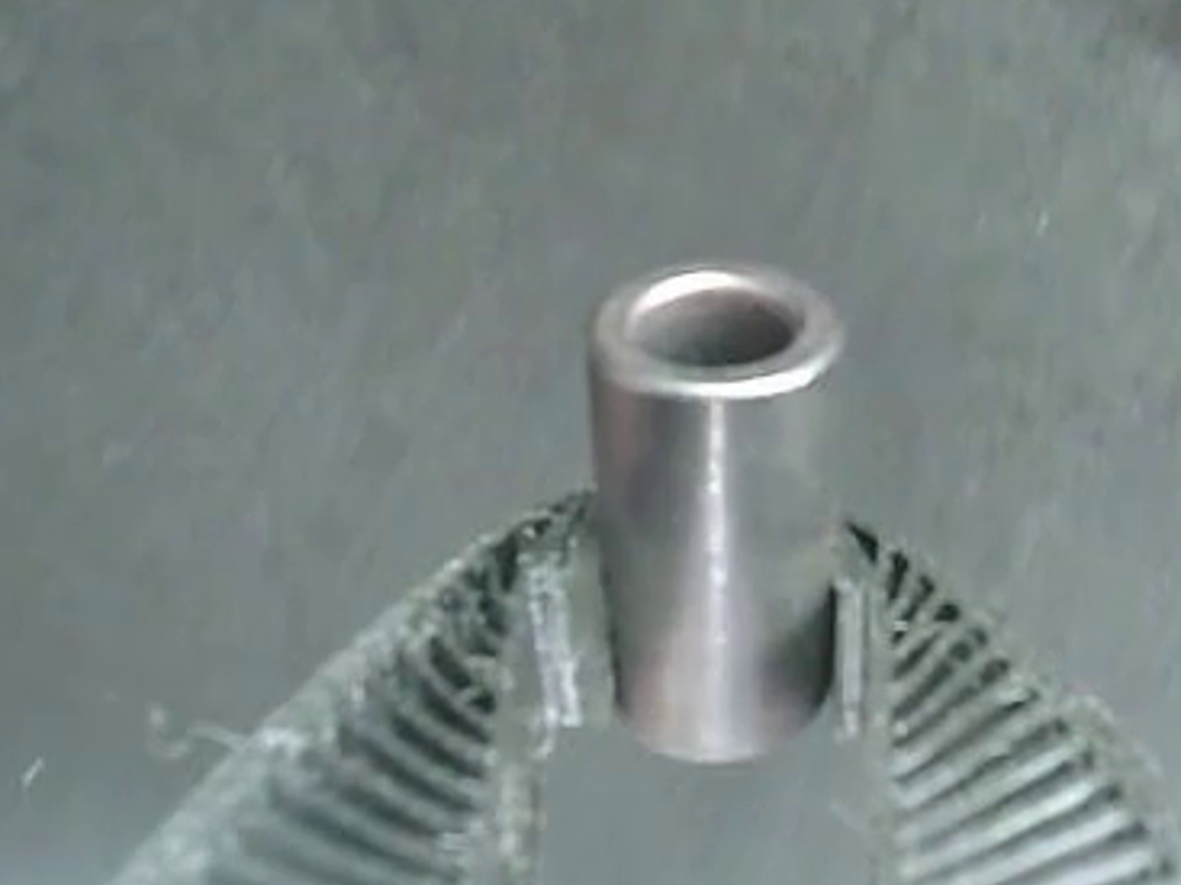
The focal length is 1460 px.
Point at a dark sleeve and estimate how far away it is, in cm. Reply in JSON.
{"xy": [719, 503], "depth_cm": 11.1}
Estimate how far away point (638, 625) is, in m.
0.120
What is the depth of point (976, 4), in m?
0.224
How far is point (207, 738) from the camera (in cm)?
22.1
